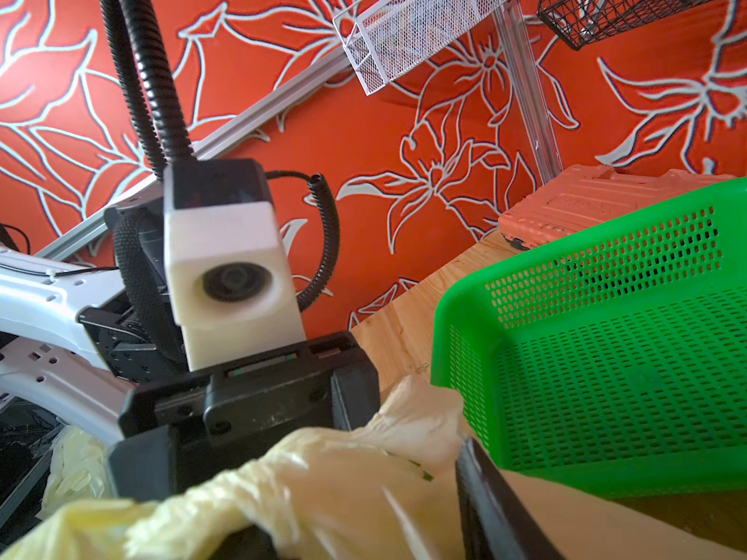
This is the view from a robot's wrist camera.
forward end effector travel left to the green perforated basket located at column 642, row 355: 20.5 cm.
the green perforated basket left-right offset from the jaws: Right by 27.0 cm.
